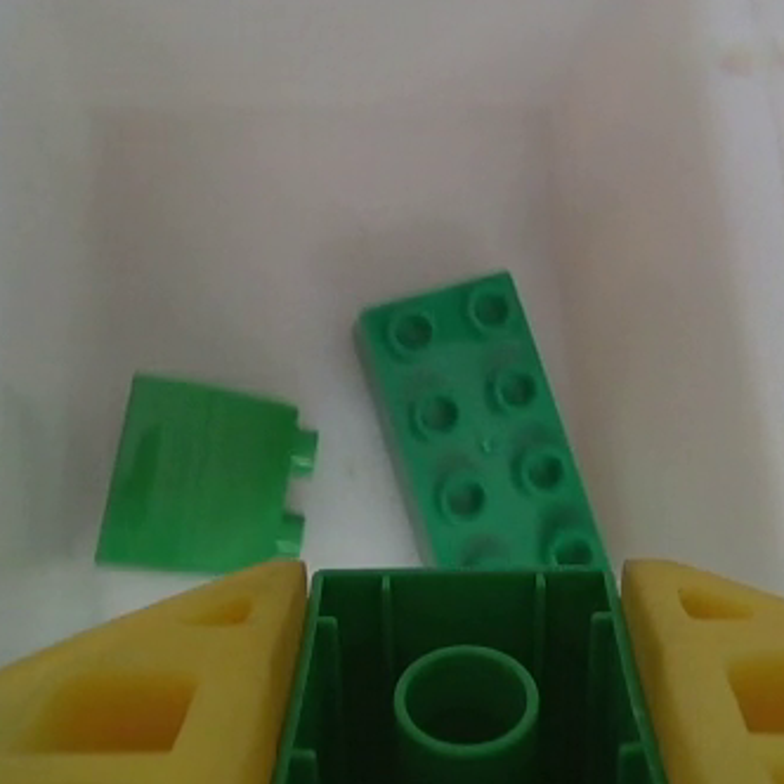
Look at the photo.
- the green lego at 206,459 grasp width: 29 mm
